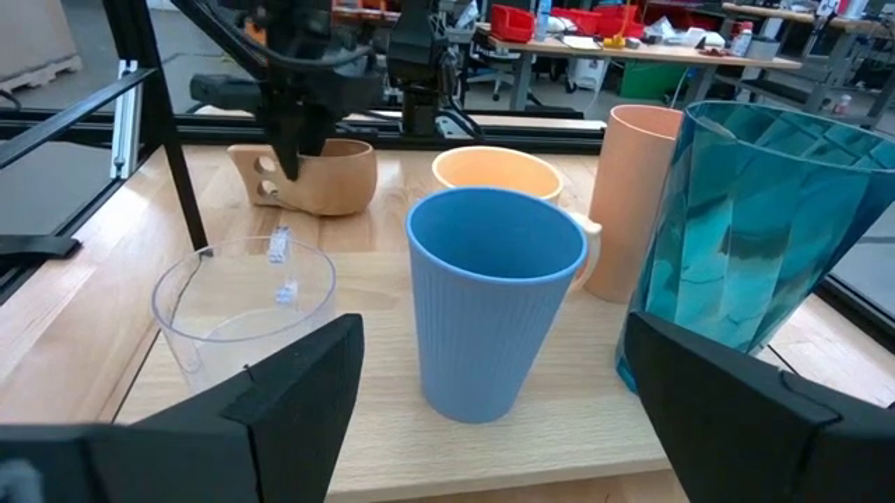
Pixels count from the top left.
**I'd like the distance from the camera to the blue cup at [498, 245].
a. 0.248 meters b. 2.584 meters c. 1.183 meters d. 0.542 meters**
a

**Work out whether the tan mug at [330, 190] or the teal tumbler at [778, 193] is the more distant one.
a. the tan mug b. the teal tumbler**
a

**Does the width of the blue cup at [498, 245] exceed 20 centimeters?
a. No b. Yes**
a

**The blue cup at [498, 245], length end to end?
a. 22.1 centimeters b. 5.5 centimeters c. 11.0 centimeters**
c

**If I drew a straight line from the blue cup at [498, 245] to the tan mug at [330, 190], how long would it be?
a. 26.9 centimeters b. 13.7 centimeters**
a

